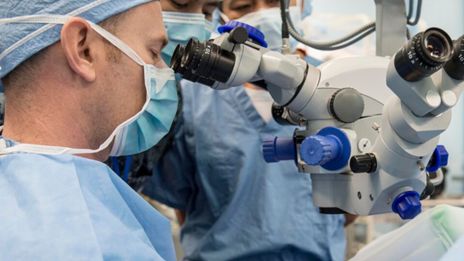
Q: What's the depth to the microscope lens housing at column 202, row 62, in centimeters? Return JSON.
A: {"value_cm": 95.9}
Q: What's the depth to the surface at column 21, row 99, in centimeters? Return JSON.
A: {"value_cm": 97.3}
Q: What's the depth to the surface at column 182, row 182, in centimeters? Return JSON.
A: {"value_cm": 141.3}
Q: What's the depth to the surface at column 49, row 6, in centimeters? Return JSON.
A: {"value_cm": 95.9}
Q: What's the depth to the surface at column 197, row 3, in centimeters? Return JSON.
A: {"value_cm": 135.4}
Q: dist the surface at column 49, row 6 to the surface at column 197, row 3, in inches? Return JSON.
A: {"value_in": 16.7}
